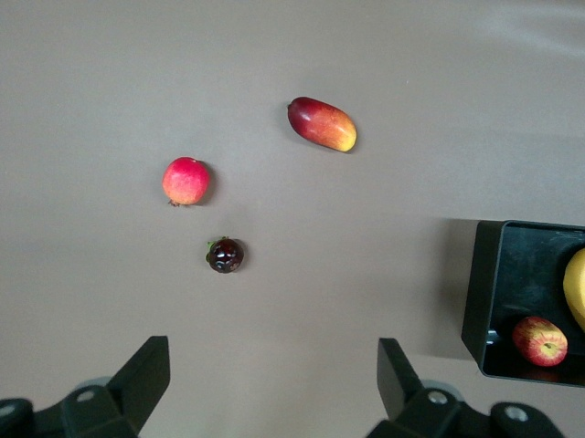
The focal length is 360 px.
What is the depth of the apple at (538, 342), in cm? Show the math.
True size ≈ 7.3 cm
Opposite edges: (524, 357), (556, 325)
Size in pixels = √((556 - 524)² + (357 - 325)²) = 45 px
Distance = focal length × true size / size in pixels = 360 × 7.3 / 45 = 58.4 cm
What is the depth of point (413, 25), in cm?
58.1
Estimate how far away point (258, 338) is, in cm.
66.2
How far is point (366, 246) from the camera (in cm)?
62.9
